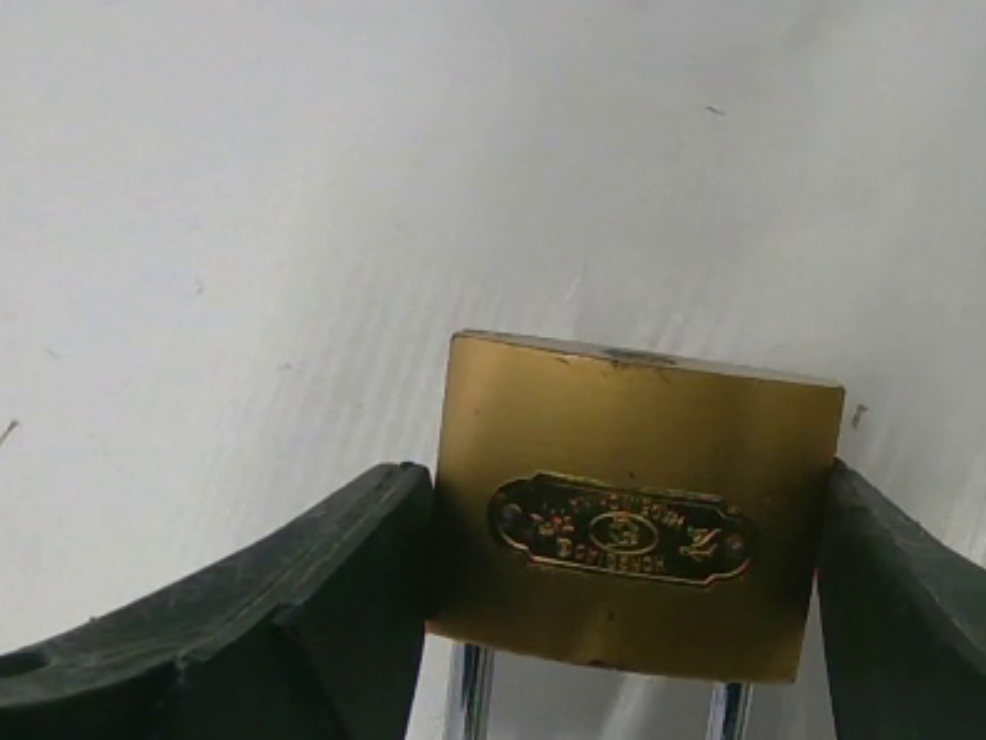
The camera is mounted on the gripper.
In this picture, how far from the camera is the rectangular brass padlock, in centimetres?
13.6

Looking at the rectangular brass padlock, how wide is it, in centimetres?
5.4

